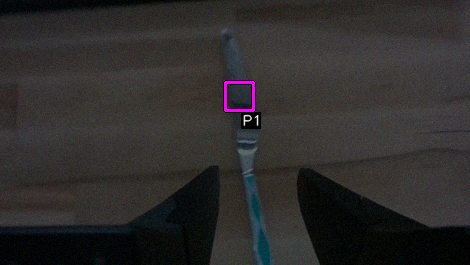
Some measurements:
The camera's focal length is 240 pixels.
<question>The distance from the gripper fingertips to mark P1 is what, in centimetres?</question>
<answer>8.1</answer>
